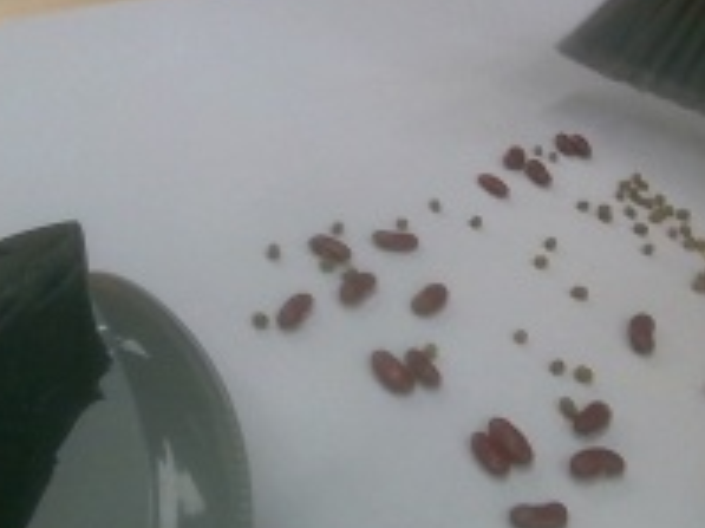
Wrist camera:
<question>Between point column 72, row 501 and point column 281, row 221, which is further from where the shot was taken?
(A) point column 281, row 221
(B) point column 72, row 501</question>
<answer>A</answer>
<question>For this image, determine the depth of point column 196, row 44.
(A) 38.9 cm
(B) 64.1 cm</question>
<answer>A</answer>
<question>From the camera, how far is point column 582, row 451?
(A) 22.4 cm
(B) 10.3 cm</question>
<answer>A</answer>
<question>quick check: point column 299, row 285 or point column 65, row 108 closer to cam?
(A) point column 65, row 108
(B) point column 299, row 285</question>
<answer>B</answer>
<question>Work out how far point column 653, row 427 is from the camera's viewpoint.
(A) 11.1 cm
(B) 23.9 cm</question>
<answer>B</answer>
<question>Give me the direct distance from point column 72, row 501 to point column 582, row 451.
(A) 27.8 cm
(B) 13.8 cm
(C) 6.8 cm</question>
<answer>B</answer>
